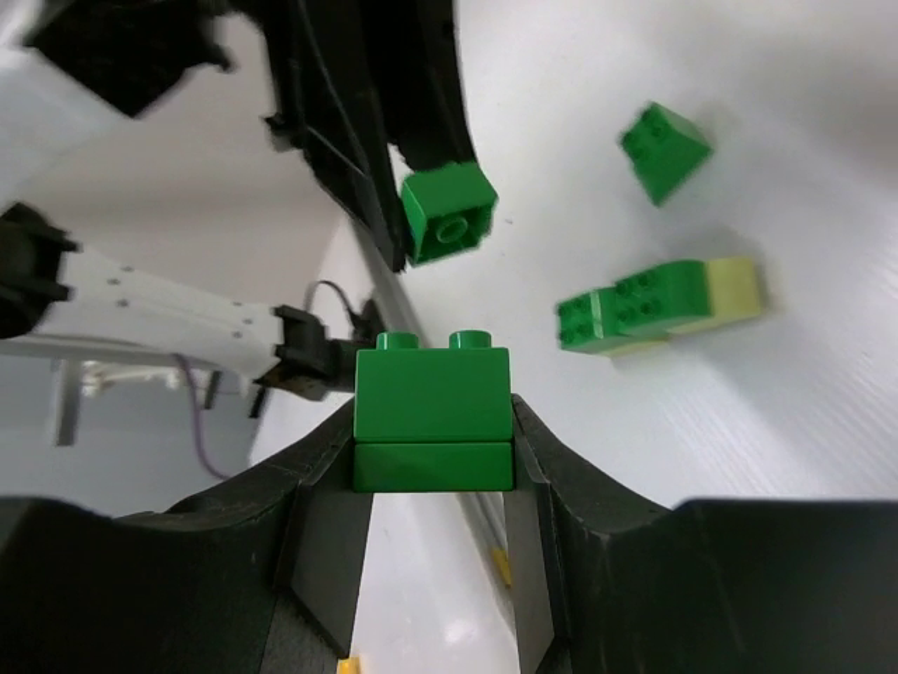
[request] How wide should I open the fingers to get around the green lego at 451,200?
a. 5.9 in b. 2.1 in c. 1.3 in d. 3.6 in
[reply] c. 1.3 in
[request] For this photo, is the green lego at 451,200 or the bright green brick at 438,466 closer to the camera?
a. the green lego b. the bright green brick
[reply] b. the bright green brick
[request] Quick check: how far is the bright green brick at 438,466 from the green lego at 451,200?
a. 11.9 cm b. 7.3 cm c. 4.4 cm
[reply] a. 11.9 cm
